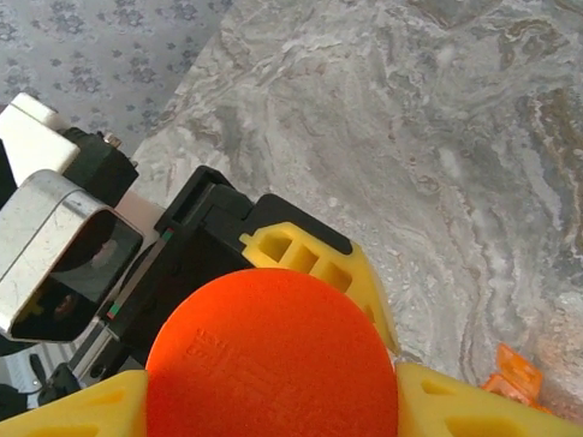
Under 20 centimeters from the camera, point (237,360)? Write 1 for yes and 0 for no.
1
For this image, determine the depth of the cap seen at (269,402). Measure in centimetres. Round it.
The cap seen at (269,402) is at a depth of 8 centimeters.
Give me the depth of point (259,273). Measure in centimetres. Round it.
The camera sees point (259,273) at a depth of 9 centimeters.
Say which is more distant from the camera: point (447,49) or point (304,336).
In this photo, of point (447,49) and point (304,336), the more distant one is point (447,49).
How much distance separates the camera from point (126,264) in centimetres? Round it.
From the lens, point (126,264) is about 15 centimeters away.
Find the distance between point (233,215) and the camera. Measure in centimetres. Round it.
The camera is separated from point (233,215) by 18 centimeters.
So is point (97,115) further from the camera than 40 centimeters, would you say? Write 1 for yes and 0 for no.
1
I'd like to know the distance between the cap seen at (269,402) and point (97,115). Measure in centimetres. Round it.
Straight-line distance, the cap seen at (269,402) to point (97,115): 71 centimeters.
